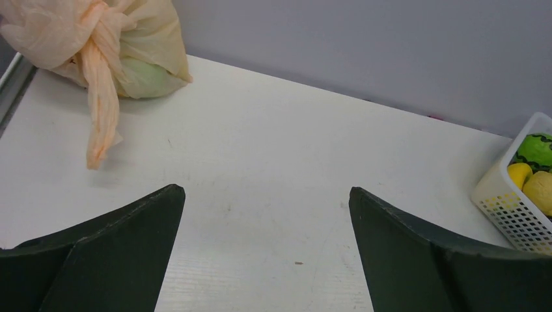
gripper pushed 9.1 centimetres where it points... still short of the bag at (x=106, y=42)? yes
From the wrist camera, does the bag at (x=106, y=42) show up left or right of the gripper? left
